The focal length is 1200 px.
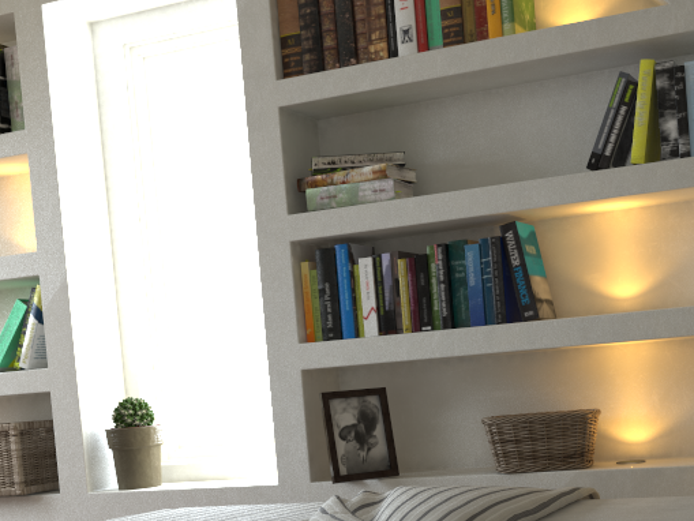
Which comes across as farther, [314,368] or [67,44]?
[67,44]

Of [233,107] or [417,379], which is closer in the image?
[417,379]

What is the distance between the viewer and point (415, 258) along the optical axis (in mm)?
2936

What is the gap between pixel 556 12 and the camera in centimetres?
298

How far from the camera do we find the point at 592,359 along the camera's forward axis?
288 centimetres

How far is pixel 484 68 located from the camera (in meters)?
2.84

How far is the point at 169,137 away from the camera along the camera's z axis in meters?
3.67

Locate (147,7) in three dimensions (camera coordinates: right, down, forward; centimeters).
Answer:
(-54, -69, 350)

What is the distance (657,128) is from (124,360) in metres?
1.65

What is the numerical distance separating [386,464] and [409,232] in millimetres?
584

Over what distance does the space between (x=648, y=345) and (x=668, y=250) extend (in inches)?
9.1

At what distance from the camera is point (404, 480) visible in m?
2.87

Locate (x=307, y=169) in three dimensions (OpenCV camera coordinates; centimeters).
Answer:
(-10, -23, 318)

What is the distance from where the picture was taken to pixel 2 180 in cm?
374

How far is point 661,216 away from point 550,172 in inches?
11.8

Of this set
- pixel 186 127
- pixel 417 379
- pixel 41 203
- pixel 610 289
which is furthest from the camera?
pixel 186 127

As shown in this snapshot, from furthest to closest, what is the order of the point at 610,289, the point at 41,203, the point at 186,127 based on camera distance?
the point at 186,127, the point at 41,203, the point at 610,289

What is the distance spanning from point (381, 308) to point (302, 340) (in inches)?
8.8

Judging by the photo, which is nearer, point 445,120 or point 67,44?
point 445,120

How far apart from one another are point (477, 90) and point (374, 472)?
980 mm

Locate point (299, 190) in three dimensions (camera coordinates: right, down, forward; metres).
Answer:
(-0.12, -0.17, 3.08)

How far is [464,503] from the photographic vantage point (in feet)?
5.81

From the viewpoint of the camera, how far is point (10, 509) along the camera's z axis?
11.2 ft
